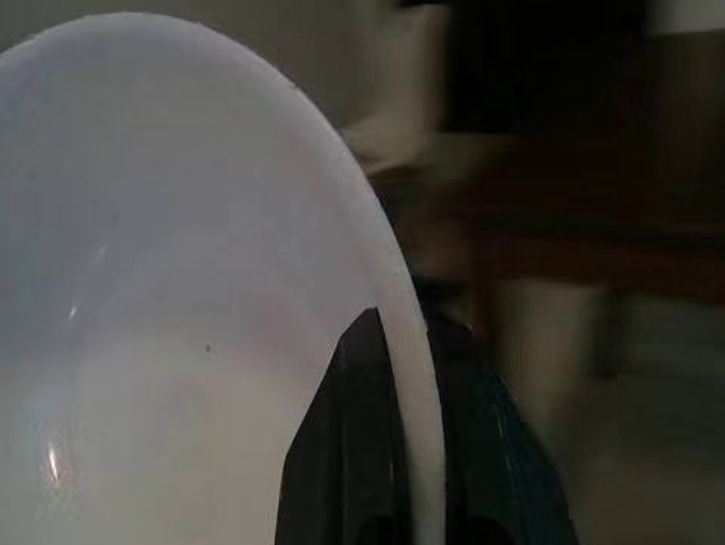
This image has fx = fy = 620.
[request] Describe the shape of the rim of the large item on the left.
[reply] The rim is curved, like part of a circle or oval.
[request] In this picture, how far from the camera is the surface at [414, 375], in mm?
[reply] 74
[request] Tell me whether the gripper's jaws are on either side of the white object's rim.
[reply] Yes, one jaw is on each side of the rim.
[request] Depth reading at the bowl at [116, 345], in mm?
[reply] 139
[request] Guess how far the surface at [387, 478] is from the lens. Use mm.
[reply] 67
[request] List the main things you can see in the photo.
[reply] White bowl, dark gripper jaws, blurry brown furniture
